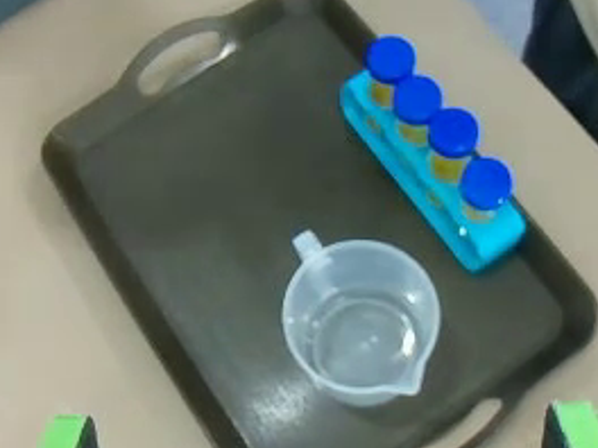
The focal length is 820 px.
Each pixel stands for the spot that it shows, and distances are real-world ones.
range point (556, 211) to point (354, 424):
22.7 cm
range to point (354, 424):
58.7 cm
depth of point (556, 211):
62.6 cm
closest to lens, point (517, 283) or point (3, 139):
point (517, 283)
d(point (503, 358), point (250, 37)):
34.5 cm
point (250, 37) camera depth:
70.3 cm
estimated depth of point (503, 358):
59.1 cm
